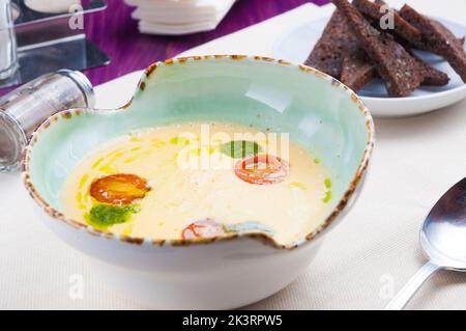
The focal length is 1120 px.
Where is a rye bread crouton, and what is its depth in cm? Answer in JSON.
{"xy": [357, 70], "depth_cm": 71.1}
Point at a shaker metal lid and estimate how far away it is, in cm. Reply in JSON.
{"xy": [81, 85], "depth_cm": 69.3}
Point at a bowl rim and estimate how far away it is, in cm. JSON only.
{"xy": [230, 236], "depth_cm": 47.5}
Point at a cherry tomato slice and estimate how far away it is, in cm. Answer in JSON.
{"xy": [119, 189], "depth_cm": 56.5}
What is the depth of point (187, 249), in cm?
47.8
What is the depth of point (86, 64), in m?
0.818
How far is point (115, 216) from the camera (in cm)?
54.3
